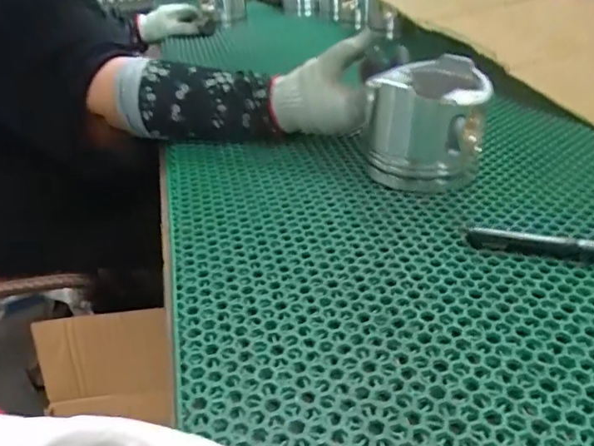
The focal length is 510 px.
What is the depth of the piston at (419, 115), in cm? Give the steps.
Edge pixels: (426, 60), (426, 193)
Actual span ≈ 13.2 cm
Span in the image = 193 - 60 = 133 px
Depth = focal length × actual span / span in the image = 510 × 13.2 / 133 = 50.6 cm
